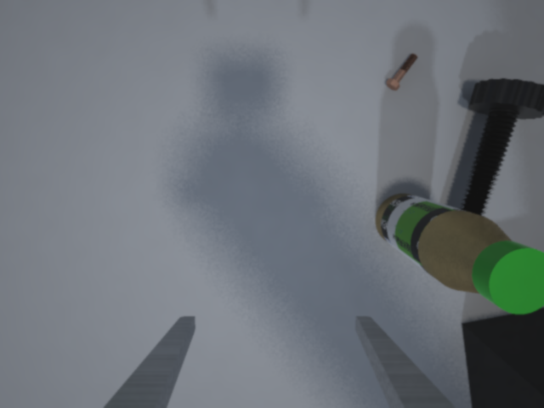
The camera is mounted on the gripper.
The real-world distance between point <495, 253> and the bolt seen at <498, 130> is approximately 13.8 centimetres.
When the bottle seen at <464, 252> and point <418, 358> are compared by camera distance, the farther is point <418, 358>.
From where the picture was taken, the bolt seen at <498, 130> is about 25.2 centimetres away.
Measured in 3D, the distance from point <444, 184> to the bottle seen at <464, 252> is 12.8 centimetres.
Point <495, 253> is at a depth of 15.6 centimetres.
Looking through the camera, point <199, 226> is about 28.9 centimetres away.
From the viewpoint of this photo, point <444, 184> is 28.7 centimetres away.
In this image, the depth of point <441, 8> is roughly 26.7 centimetres.
